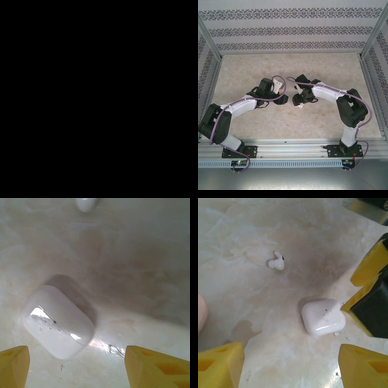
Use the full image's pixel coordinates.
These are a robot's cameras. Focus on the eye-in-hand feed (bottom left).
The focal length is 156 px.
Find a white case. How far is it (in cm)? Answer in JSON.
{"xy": [58, 322], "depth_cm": 11.5}
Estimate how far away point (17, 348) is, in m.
0.084
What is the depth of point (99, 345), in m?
0.135
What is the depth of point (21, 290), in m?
0.142
